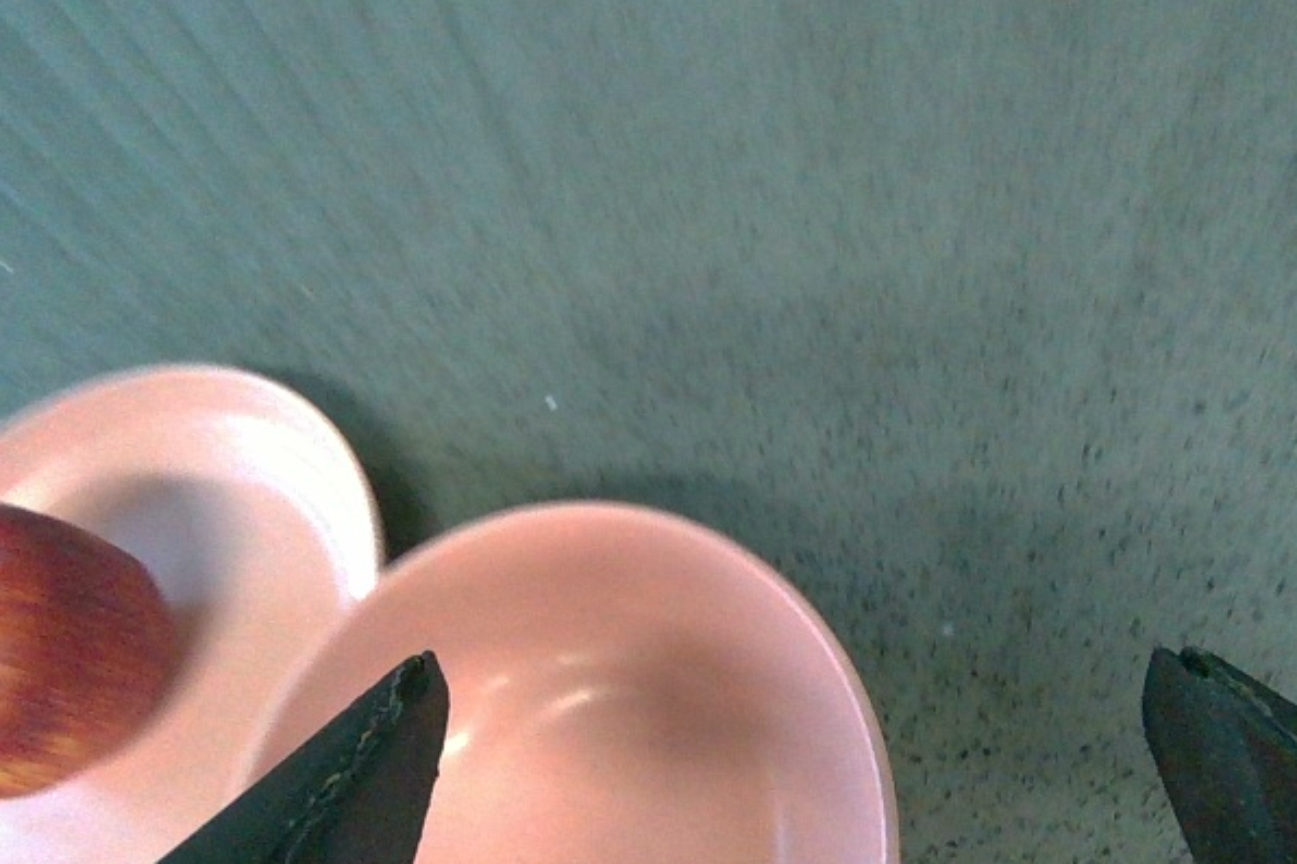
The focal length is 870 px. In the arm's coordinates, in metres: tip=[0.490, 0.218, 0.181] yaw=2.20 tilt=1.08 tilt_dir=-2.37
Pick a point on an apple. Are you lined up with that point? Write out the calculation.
Apple: pixel (66, 645)
Where the gripper would land if lowered vertically: (835, 797)
Error right in the picture: about -0.189 m
Error up in the picture: about 0.041 m
Picture right, in the arm's axes = (cos(yaw), sin(yaw)) = (cos(2.20), sin(2.20)) = (-0.589, 0.808)
Picture up, in the arm's axes = (-sin(yaw), cos(yaw)) = (-0.808, -0.589)
Move = error right * picture right + error up * picture up = -0.189 * (-0.589, 0.808) + 0.041 * (-0.808, -0.589) = (0.078, -0.177) m
New position = tip + move = (0.490, 0.218) + (0.078, -0.177) = (0.568, 0.041) m
Distance to move = sqrt(0.078^2 + (-0.177)^2) = 0.193 m
Lined up (within 0.02 m)? 0.193 >= 0.02, so no
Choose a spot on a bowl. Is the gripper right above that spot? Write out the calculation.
Bowl: pixel (630, 751)
Where the gripper would land if lowered vertically: (835, 797)
Error right in the picture: about -0.053 m
Error up in the picture: about 0.020 m
Picture right, in the arm's axes = (cos(yaw), sin(yaw)) = (cos(2.20), sin(2.20)) = (-0.589, 0.808)
Picture up, in the arm's axes = (-sin(yaw), cos(yaw)) = (-0.808, -0.589)
Move = error right * picture right + error up * picture up = -0.053 * (-0.589, 0.808) + 0.020 * (-0.808, -0.589) = (0.015, -0.055) m
New position = tip + move = (0.490, 0.218) + (0.015, -0.055) = (0.505, 0.163) m
Distance to move = sqrt(0.015^2 + (-0.055)^2) = 0.057 m
Lined up (within 0.02 m)? 0.057 >= 0.02, so no
